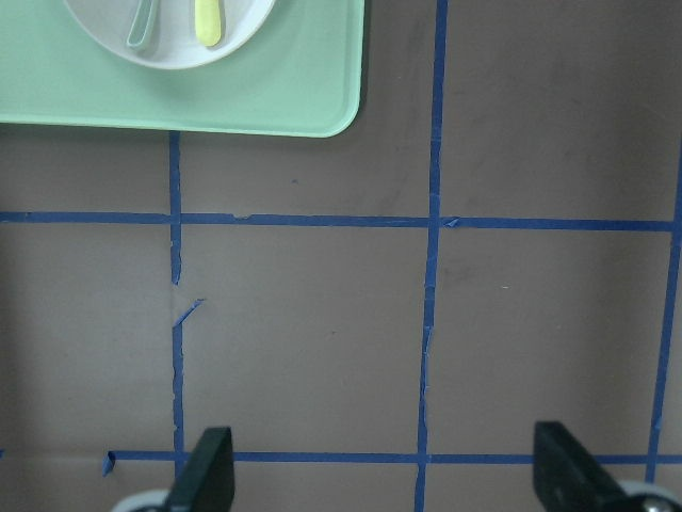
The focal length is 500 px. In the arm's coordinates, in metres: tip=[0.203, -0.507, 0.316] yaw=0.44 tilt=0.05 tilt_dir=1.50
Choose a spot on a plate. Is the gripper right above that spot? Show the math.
Plate: at (174, 48)
Going straight down, the gripper lands at: (350, 298)
Gap right in the picture ≈ -0.154 m
Gap up in the picture ≈ 0.233 m
Picture right, in the arm's axes = (cos(yaw), sin(yaw)) = (cos(0.44), sin(0.44)) = (0.905, 0.426)
Picture up, in the arm's axes = (-sin(yaw), cos(yaw)) = (-0.426, 0.905)
Move = gap right × picture right + gap up × picture up = -0.154 × (0.905, 0.426) + 0.233 × (-0.426, 0.905) = (-0.239, 0.145) m
New position = tip + move = (0.203, -0.507) + (-0.239, 0.145) = (-0.036, -0.362) m
Distance to move = √((-0.239)² + 0.145²) = 0.280 m
Lined up (within 0.02 m)? 0.280 ≥ 0.02, so no
